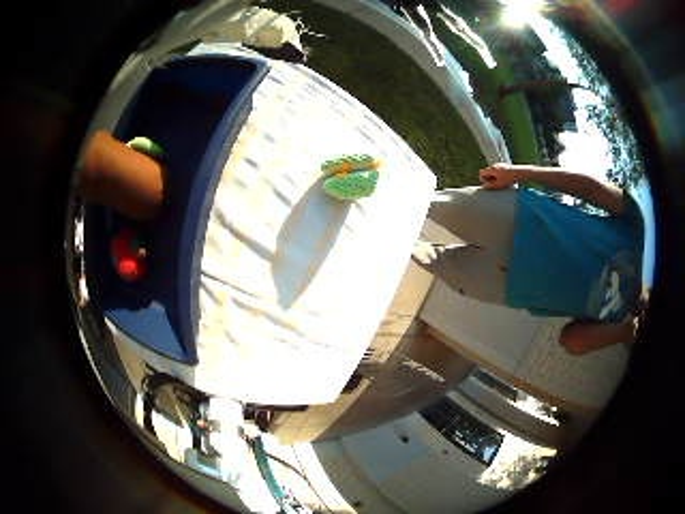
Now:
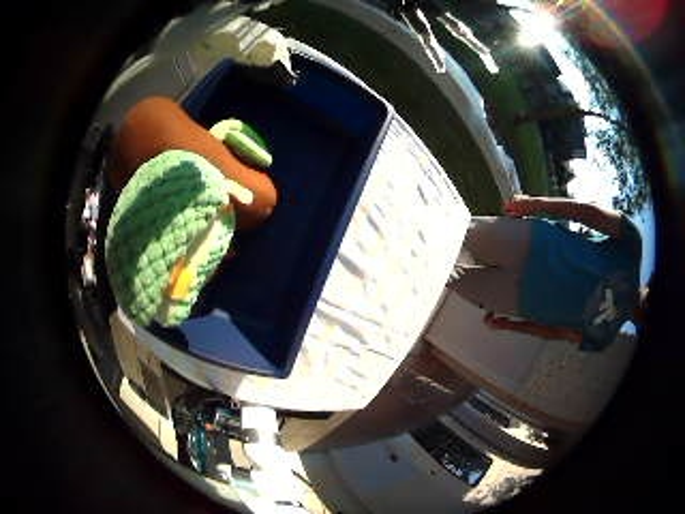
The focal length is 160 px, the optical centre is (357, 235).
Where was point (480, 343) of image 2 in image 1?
[475, 322]
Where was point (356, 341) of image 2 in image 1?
[290, 333]
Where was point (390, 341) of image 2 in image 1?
[333, 332]
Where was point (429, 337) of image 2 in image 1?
[423, 316]
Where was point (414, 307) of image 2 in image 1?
[362, 293]
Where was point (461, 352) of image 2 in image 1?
[455, 332]
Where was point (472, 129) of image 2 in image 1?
[454, 100]
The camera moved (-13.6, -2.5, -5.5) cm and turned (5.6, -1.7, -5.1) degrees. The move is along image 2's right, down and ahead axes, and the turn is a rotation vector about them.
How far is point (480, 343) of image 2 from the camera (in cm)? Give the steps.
In image 1: (475, 322)
Lens distortion: too large to triangulate
Estimated depth ≈ 107.2 cm
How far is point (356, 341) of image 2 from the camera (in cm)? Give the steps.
In image 1: (290, 333)
Lens distortion: too large to triangulate
Estimated depth ≈ 30.5 cm
